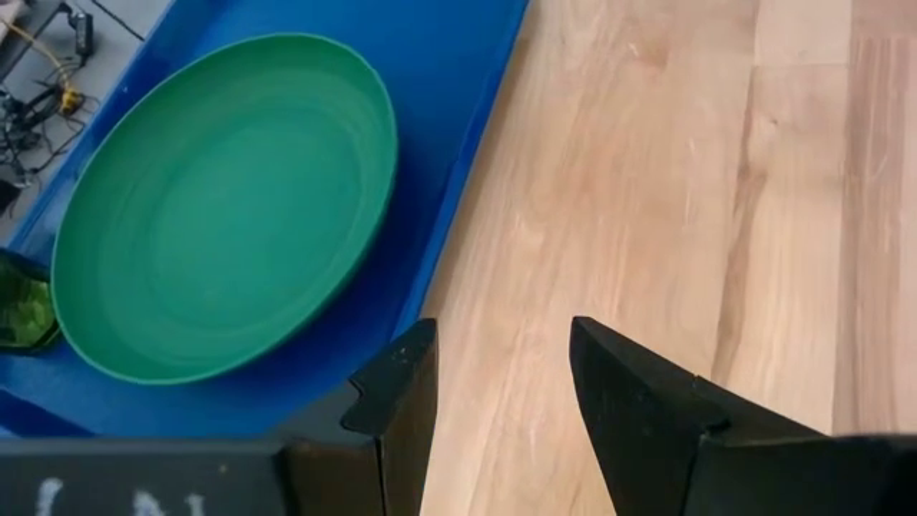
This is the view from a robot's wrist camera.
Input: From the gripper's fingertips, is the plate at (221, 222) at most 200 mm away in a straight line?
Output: Nope.
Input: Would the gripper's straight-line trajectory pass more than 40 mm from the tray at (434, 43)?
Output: Yep.
